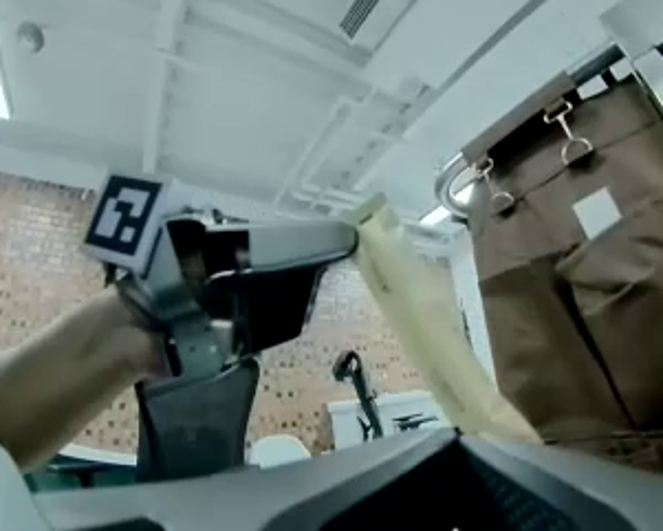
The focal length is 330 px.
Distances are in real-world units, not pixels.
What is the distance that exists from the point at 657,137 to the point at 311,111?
8.988 ft

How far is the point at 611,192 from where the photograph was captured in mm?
225

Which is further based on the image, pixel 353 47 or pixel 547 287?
pixel 353 47

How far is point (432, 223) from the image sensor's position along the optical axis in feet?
11.379

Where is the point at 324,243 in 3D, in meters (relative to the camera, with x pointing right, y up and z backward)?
(-0.005, 0.015, -0.242)

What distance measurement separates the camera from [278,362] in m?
2.877

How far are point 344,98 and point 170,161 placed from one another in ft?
5.690

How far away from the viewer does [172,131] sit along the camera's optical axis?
278.9 centimetres

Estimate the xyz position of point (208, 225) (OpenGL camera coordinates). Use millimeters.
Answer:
(-83, 26, -233)

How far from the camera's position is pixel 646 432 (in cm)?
17.9

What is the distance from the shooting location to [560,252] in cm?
26.5

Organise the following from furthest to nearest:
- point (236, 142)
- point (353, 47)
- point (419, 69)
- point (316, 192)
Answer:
1. point (316, 192)
2. point (236, 142)
3. point (353, 47)
4. point (419, 69)

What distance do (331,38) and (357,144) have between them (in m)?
0.938

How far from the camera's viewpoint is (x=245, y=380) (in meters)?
1.365

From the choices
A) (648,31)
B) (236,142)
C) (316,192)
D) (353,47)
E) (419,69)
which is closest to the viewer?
(648,31)

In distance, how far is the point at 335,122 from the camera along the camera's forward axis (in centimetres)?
257.1

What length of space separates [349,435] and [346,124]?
8.144ft

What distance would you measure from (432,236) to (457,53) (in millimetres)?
2177

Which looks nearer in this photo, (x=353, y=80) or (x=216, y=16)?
(x=216, y=16)

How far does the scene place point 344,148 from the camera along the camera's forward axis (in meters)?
2.910

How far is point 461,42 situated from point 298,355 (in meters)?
2.681

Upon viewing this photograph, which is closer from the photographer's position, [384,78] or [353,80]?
[384,78]

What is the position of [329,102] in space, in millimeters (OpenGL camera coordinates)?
(-76, 1278, -2567)
